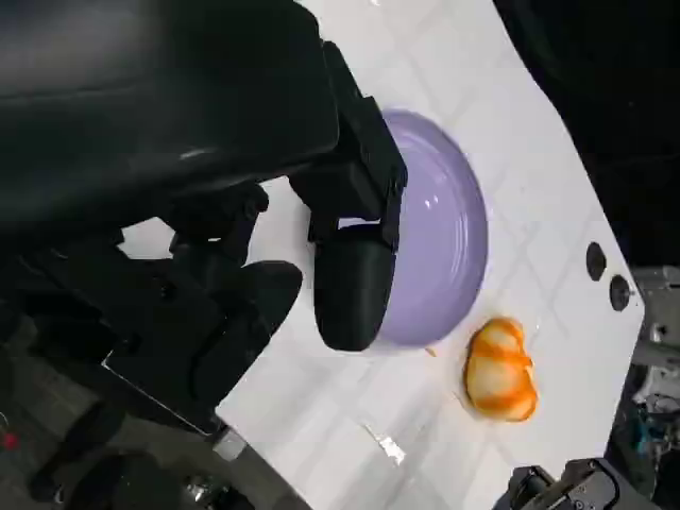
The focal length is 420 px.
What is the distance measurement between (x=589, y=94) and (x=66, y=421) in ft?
3.979

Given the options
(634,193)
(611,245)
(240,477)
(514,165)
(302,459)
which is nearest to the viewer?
(302,459)

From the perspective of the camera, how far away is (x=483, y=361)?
1.331 ft

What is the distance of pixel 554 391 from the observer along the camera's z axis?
0.520 meters

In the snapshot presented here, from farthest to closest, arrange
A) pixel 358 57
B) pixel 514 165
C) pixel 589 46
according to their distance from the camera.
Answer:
pixel 589 46 → pixel 514 165 → pixel 358 57

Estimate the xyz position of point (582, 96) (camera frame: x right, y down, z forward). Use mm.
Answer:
(451, -307, 788)

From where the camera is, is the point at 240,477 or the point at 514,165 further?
the point at 240,477

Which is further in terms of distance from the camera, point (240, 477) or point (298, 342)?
point (240, 477)

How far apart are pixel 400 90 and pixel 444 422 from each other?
1.032ft

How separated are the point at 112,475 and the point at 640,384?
2.453 m

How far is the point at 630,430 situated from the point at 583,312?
33.07 inches

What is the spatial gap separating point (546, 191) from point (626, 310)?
29.1 centimetres

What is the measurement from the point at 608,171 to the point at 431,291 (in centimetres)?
69.8

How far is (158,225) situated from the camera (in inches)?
10.02

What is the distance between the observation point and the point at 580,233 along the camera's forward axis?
58.5cm

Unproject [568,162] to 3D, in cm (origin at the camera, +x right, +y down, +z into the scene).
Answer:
(31.0, -13.2, 57.6)

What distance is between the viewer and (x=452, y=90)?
430 millimetres

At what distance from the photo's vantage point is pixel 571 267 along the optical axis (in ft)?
1.846

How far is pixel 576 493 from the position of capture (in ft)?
0.633

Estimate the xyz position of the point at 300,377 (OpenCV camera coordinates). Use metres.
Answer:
(-0.033, 0.089, 0.305)

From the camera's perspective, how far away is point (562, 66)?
2.538ft

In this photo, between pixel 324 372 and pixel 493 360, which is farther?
pixel 493 360

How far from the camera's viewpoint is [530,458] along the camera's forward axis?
480 mm
